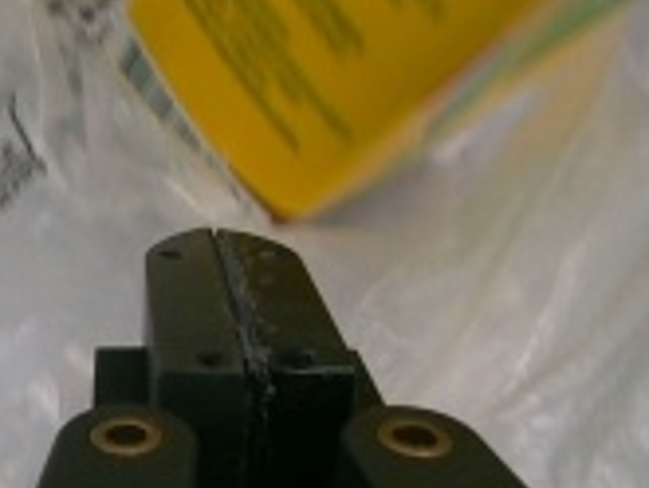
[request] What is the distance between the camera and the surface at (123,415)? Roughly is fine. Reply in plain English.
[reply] I'd say 76 millimeters.
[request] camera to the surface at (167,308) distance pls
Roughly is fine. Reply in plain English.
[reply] I'd estimate 92 millimeters.
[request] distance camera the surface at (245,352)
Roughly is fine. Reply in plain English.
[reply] Around 85 millimeters.
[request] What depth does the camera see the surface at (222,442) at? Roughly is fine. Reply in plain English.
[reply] It's 81 millimeters away.
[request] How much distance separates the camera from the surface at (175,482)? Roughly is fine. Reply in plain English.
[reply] Depth: 68 millimeters.
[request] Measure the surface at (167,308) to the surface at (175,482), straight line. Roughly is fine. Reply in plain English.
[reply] Just about 28 millimeters.
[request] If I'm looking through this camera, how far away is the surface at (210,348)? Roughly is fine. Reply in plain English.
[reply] 85 millimeters.
